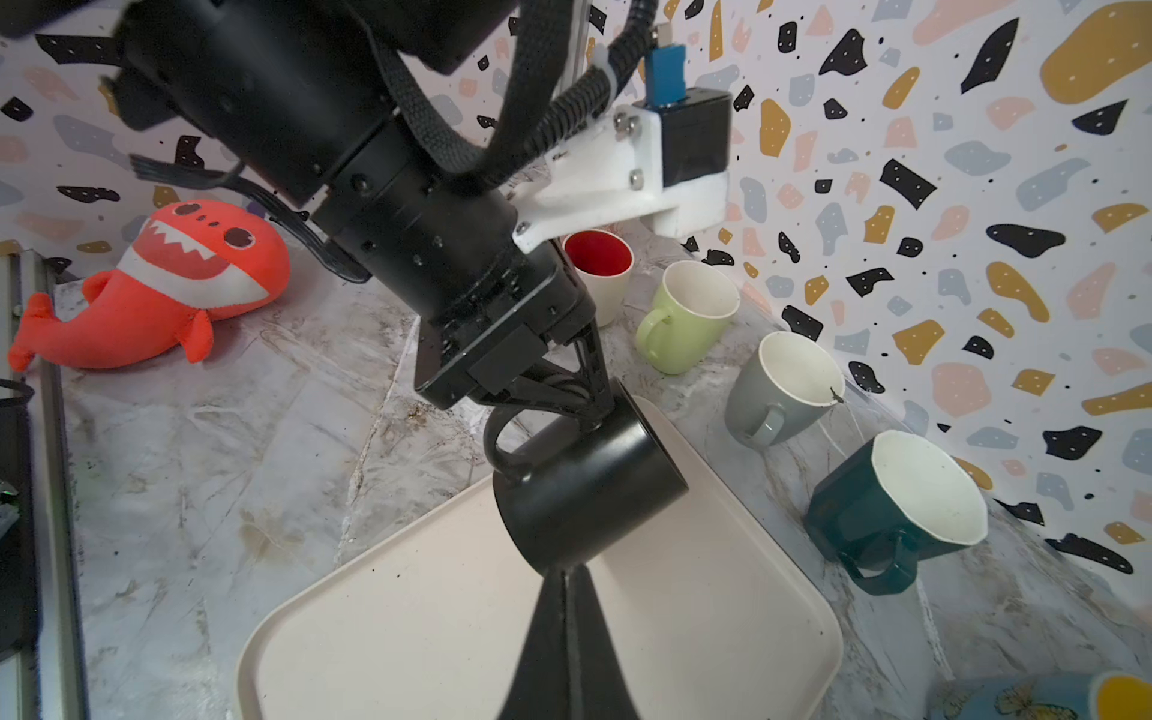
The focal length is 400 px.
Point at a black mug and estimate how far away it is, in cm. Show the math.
Position in the image: (578, 486)
Edges: (499, 511), (645, 418)
Span in pixels = √((645 - 499)² + (511 - 418)²) = 173 px
True span ≈ 9.5 cm
Depth = focal length · true span / span in pixels = 400 · 9.5 / 173 = 22.0 cm
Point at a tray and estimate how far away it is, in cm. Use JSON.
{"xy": [398, 638], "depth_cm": 28.7}
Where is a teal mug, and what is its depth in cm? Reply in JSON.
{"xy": [897, 508], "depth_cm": 28.9}
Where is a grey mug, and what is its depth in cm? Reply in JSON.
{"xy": [762, 413], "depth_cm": 38.0}
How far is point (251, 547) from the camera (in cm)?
30.9
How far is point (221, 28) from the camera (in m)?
0.099
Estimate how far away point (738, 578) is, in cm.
34.8
